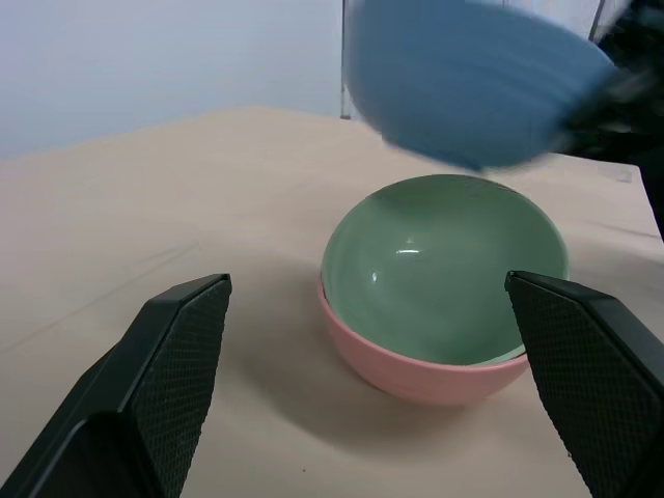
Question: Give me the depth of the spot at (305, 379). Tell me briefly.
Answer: About 24.0 cm.

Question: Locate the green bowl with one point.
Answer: (445, 272)

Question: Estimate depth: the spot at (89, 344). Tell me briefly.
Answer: About 26.4 cm from the camera.

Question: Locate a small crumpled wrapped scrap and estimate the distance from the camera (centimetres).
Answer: This image doesn't seem to have a small crumpled wrapped scrap in it.

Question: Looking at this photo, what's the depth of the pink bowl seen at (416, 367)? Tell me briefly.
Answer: Close to 17.4 cm.

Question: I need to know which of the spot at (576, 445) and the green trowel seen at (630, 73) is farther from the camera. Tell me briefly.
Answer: No green trowel in view, so I can't say.

